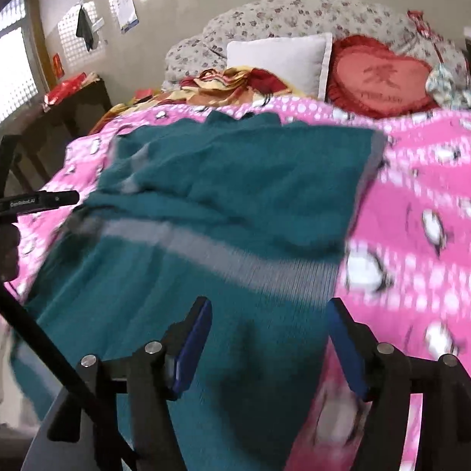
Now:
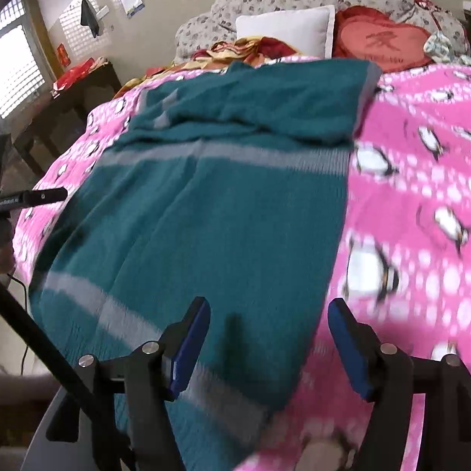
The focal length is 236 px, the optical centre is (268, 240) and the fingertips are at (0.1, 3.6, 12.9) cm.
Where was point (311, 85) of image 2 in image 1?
[299, 163]
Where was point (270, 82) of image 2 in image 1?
[251, 154]
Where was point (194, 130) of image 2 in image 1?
[163, 206]
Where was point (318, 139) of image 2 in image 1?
[303, 248]
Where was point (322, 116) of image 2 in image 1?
[310, 213]
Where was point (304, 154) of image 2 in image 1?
[284, 268]
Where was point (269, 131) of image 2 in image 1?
[246, 224]
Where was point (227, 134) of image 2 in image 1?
[198, 219]
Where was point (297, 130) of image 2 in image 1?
[278, 233]
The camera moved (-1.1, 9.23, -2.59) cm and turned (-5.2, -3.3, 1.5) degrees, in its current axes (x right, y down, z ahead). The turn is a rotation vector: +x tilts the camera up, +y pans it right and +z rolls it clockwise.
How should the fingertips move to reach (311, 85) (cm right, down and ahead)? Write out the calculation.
Match in image 1: (299, 163)
Lens distortion: too large to triangulate
Estimated depth: about 23.8 cm
Right of the camera: about 5.2 cm
Down from the camera: about -18.9 cm
From the fingertips = (right, down, depth) - fingertips = (5.2, -18.9, 23.8) - (0.1, 3.6, 12.9) = (5.1, -22.5, 10.9) cm
Is that point where the fingertips would close? no
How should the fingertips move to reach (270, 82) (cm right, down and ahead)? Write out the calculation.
Match in image 1: (251, 154)
Lens distortion: too large to triangulate
Estimated depth: about 25.3 cm
Right of the camera: about 0.3 cm
Down from the camera: about -20.3 cm
From the fingertips = (right, down, depth) - fingertips = (0.3, -20.3, 25.3) - (0.1, 3.6, 12.9) = (0.2, -23.9, 12.4) cm
Is that point where the fingertips would close? no
